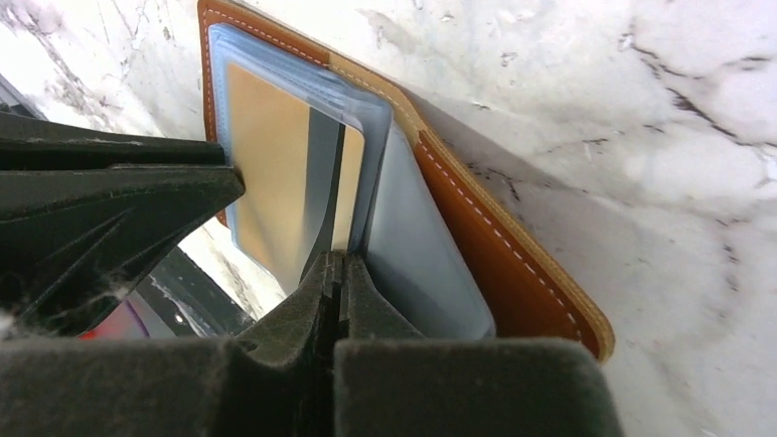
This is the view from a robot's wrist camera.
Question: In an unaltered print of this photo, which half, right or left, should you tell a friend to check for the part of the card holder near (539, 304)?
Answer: right

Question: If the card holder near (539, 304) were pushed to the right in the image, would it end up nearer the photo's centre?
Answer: no

